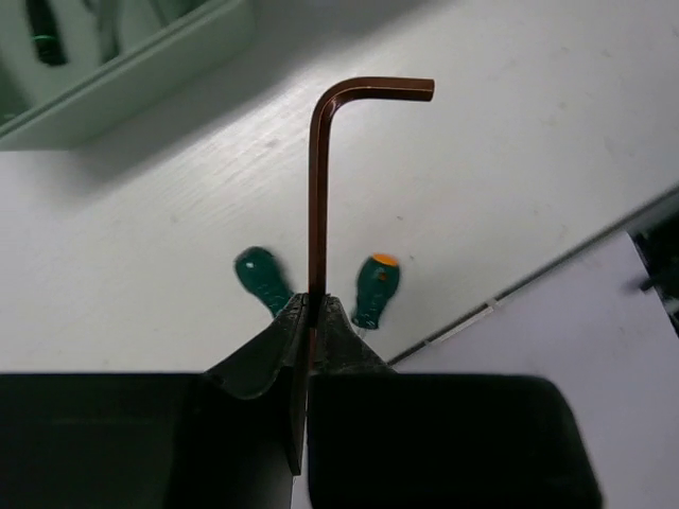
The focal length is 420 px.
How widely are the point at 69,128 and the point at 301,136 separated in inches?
6.42

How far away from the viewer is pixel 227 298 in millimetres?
356

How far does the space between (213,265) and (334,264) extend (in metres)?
0.102

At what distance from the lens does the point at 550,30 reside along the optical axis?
12.70 inches

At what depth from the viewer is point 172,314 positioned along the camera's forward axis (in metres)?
0.359

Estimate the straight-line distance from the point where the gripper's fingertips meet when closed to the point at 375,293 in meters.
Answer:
0.184

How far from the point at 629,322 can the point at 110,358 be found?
0.453 meters

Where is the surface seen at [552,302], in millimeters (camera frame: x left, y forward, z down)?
(-188, 352, 38)

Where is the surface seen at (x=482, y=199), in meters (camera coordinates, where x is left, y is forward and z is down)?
(-0.124, 0.343, -0.048)

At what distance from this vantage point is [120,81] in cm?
23.7

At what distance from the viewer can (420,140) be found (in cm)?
33.6

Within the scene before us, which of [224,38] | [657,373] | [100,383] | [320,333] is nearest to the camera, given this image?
[100,383]

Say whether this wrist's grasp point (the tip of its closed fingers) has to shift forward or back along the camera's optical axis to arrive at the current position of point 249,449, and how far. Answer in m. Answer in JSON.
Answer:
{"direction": "back", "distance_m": 0.095}

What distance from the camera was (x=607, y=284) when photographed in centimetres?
34.9

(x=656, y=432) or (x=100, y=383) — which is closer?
(x=100, y=383)

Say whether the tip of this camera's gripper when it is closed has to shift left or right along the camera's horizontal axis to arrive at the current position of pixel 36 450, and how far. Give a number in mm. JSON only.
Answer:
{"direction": "left", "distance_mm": 16}

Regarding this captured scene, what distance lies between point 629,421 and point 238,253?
1.237 ft

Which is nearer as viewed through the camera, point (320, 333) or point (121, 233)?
point (320, 333)

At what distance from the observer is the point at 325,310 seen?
12.5cm

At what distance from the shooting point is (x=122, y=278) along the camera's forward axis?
1.163 feet

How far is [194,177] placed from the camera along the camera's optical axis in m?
0.341

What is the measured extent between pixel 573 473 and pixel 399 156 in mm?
326

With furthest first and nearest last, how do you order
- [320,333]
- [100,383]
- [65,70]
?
[65,70], [320,333], [100,383]

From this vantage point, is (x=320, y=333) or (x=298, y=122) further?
(x=298, y=122)

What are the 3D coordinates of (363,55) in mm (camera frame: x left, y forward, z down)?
(-25, 326, -160)

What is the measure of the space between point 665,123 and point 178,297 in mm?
426

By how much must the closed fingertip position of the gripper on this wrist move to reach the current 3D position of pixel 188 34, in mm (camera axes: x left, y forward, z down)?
(73, 75, -139)
